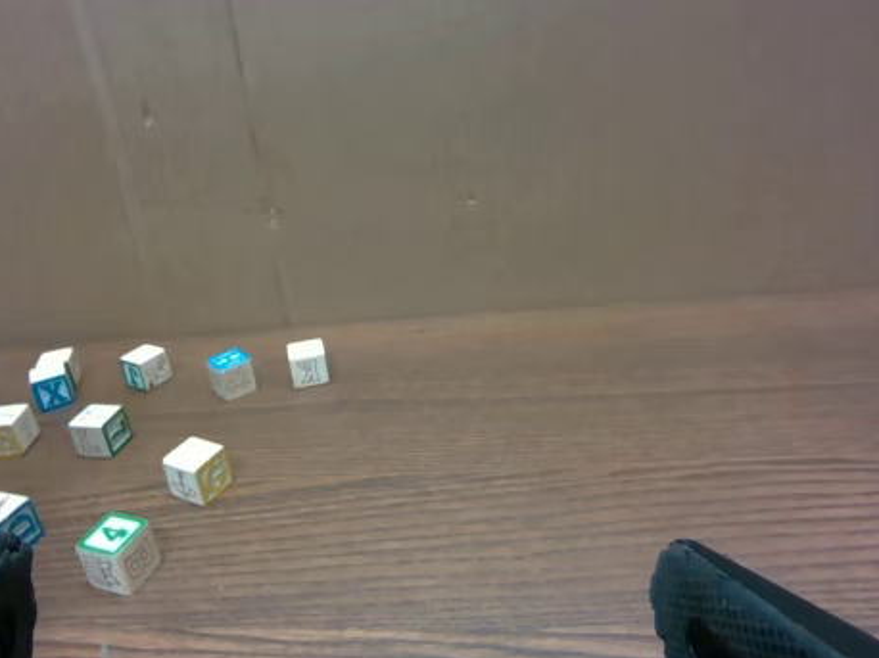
the white teal-sided wooden cube at (x=118, y=547) width (real) = 4.6 centimeters
far object the white teal-sided wooden cube at (x=118, y=547) vs the whitish cube at (x=6, y=430) = the whitish cube
